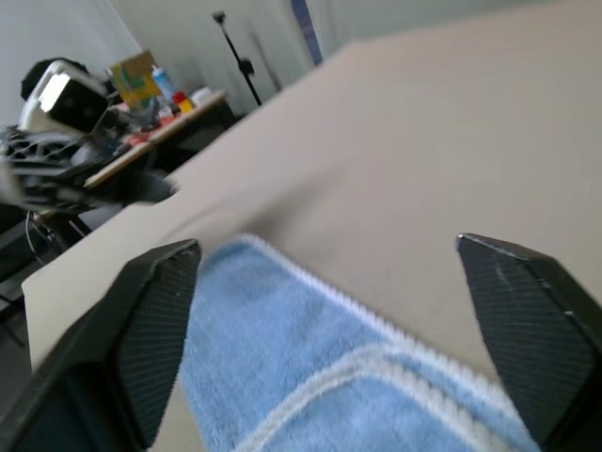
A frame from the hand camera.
Which would the camera see as farther away: the point at (67,148) or the point at (457,381)?
Answer: the point at (67,148)
At what distance from the camera does the point at (340,234) appear?
Answer: 291 millimetres
Work out whether the point at (191,295) or the point at (323,300) is the more distant one.
Answer: the point at (323,300)
Compared with the point at (345,396), is the point at (201,355) closer to the camera? True or false?
Answer: false
So how far is the point at (201,355) from the point at (191,295)?
Answer: 182 millimetres
